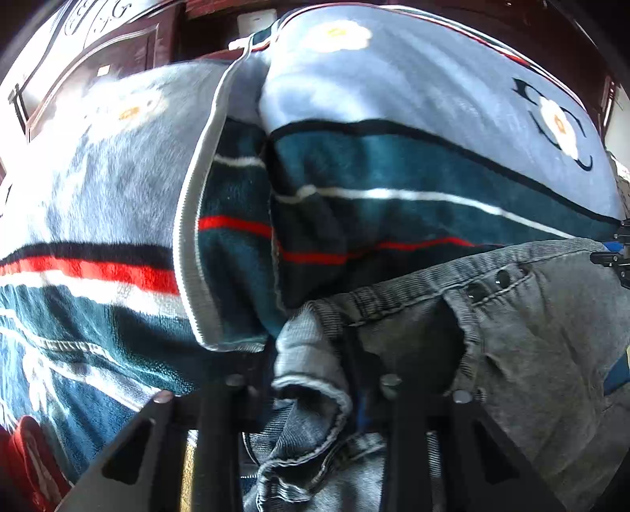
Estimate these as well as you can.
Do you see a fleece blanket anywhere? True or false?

True

